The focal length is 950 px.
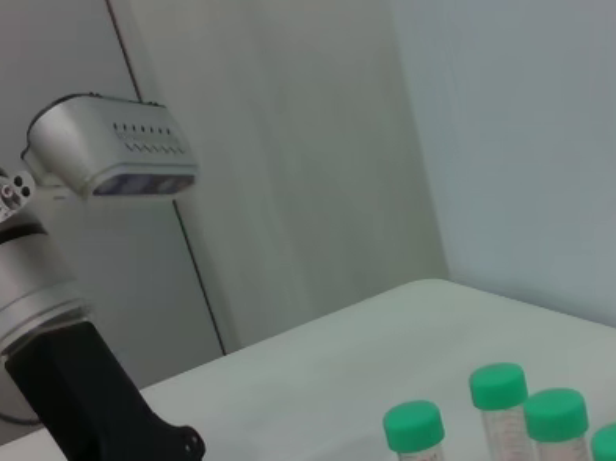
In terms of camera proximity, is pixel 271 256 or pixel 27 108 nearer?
pixel 271 256

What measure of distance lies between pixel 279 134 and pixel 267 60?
4.83 inches

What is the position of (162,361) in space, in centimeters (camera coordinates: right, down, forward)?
(-36.7, 33.2, 242.9)

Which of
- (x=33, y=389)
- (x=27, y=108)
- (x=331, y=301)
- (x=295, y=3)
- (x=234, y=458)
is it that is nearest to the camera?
(x=33, y=389)

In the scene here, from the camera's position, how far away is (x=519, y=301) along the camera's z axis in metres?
0.789

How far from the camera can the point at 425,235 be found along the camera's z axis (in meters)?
1.237

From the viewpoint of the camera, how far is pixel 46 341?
438 millimetres

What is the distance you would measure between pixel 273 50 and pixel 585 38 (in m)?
0.930

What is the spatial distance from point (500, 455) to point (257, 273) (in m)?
1.634

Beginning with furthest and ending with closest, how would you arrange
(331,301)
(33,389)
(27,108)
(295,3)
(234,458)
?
(27,108) > (331,301) > (295,3) > (234,458) > (33,389)

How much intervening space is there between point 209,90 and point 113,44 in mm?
525

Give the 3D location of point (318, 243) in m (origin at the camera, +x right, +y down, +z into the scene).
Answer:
(0.018, 0.022, 1.599)

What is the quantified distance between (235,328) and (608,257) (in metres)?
1.667

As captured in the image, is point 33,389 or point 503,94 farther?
point 503,94

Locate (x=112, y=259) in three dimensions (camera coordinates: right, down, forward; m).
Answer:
(-0.470, 0.072, 2.349)

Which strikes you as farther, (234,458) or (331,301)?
(331,301)

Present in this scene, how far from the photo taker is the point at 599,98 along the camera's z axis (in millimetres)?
632

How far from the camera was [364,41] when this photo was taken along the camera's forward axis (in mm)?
1232

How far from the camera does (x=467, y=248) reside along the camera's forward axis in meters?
0.857

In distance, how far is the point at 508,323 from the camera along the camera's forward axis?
748 millimetres

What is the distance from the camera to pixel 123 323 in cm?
238.0

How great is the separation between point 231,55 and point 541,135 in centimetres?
105.4

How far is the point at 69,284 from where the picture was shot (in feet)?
1.502
